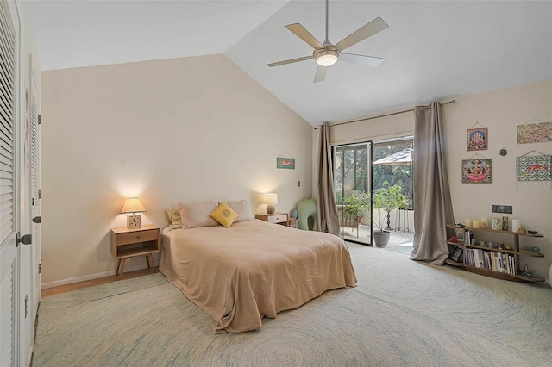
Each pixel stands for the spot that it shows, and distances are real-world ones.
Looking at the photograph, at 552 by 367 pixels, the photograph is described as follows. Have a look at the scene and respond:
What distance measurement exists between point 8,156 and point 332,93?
14.5ft

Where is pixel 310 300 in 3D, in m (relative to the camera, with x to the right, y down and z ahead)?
(0.36, 1.22, 2.83)

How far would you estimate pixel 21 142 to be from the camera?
1404 mm

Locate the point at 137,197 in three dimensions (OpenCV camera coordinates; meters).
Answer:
(-1.96, 0.20, 3.83)

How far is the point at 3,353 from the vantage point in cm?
101

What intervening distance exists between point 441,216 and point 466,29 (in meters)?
2.51

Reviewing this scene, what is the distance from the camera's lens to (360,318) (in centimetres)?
250

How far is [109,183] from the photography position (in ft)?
12.0

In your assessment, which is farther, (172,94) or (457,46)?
(172,94)

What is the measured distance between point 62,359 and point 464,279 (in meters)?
4.24

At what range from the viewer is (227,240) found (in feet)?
10.4

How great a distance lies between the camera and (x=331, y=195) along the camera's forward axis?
5688mm

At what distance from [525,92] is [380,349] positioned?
3695 millimetres

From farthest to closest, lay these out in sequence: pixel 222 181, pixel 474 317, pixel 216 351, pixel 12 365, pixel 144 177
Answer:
1. pixel 222 181
2. pixel 144 177
3. pixel 474 317
4. pixel 216 351
5. pixel 12 365

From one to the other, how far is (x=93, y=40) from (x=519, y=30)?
432cm

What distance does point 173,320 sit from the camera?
97.3 inches

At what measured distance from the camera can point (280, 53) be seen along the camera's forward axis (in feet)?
13.4

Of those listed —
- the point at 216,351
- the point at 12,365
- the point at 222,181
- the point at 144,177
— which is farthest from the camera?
the point at 222,181

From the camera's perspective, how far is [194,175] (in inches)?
173

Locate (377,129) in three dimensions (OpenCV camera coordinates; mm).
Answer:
(1875, -997, 5012)

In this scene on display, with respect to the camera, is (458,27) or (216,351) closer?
(216,351)

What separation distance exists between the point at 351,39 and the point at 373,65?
0.52 m

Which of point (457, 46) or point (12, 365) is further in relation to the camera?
point (457, 46)
